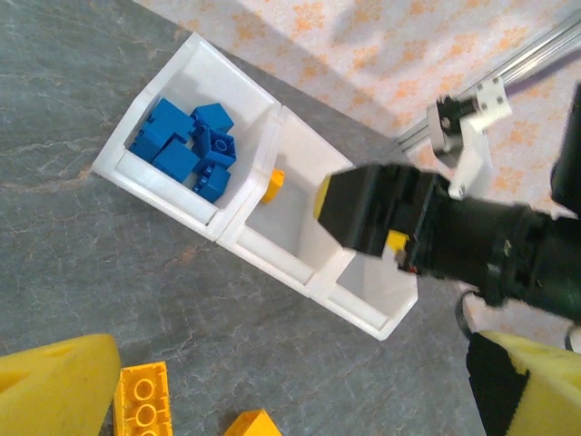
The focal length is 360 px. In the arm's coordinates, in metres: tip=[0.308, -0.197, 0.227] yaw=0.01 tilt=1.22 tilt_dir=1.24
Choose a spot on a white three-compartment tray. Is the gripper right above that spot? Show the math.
White three-compartment tray: pixel (209, 76)
Where the gripper would land: (67, 426)
Offset right in the picture ≈ 0.017 m
Offset up in the picture ≈ 0.339 m
Picture right, in the arm's axes = (cos(yaw), sin(yaw)) = (cos(0.01), sin(0.01)) = (1.000, 0.010)
Picture up, in the arm's axes = (-sin(yaw), cos(yaw)) = (-0.010, 1.000)
Move = offset right · picture right + offset up · picture up = 0.017 · (1.000, 0.010) + 0.339 · (-0.010, 1.000) = (0.014, 0.339) m
Target = tip + move = (0.308, -0.197) + (0.014, 0.339) = (0.322, 0.142) m
Length of the move = √(0.014² + 0.339²) = 0.339 m
Lined up (within 0.02 m)? 0.339 ≥ 0.02, so no
